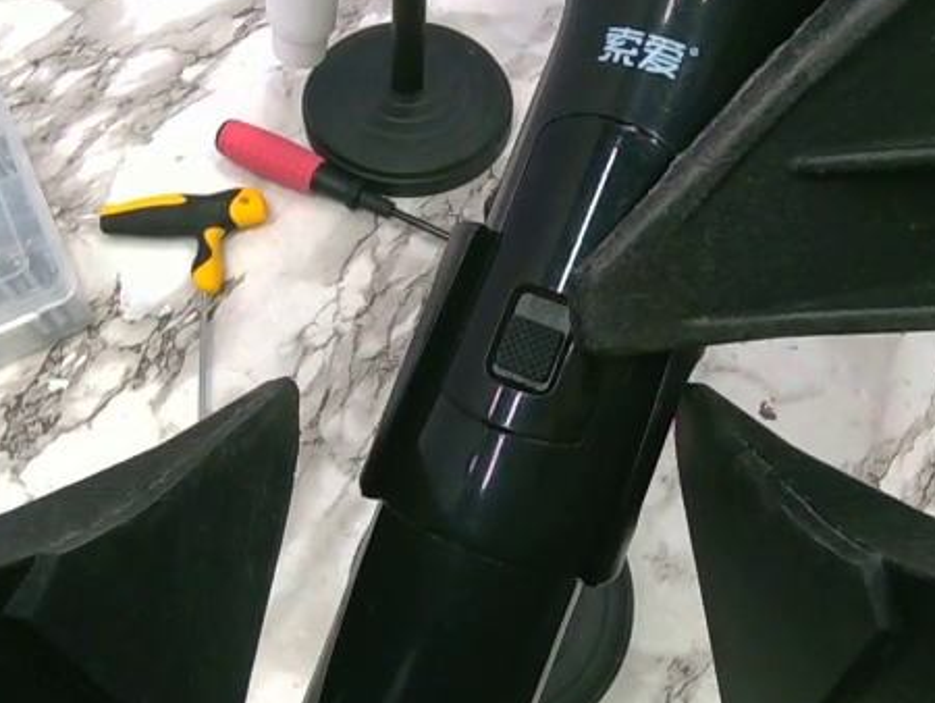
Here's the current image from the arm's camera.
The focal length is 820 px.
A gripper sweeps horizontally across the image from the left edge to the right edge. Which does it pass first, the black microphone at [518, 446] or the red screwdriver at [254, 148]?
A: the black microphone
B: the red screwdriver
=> B: the red screwdriver
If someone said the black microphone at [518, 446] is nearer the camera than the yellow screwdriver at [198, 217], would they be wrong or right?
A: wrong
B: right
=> B: right
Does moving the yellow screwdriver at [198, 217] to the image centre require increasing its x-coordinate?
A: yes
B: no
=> A: yes
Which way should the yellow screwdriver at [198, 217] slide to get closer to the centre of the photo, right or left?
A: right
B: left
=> A: right
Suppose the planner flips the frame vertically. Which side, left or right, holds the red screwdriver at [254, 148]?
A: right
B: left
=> B: left
